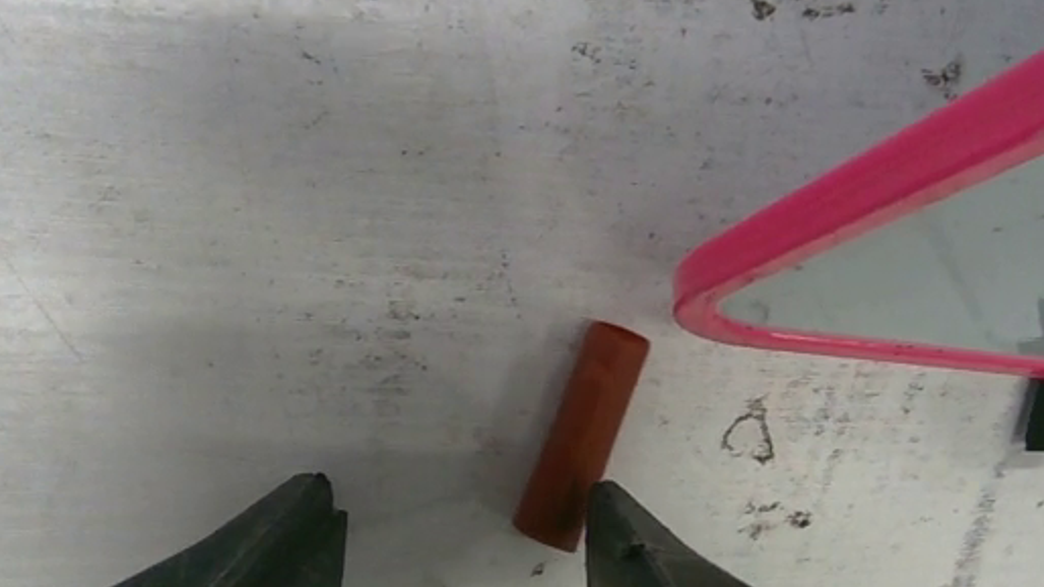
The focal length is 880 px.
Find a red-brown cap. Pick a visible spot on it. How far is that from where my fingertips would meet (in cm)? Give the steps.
Where the fingertips would meet: at (456, 495), depth ~ 14.9 cm
Red-brown cap: at (581, 433), depth ~ 15.6 cm
Forward = object depth - fingertip depth = 15.6 - 14.9 = 0.7 cm
Right of the fingertips ~ 2.2 cm
Down from the fingertips ~ -1.0 cm
Straight-line distance = sqrt(forward**2 + right**2 + down**2) = sqrt(0.7**2 + 2.2**2 + (-1.0)**2) = 2.5 cm
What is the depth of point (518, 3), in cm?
13.3
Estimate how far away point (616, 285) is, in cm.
15.3
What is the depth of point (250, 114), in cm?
12.8
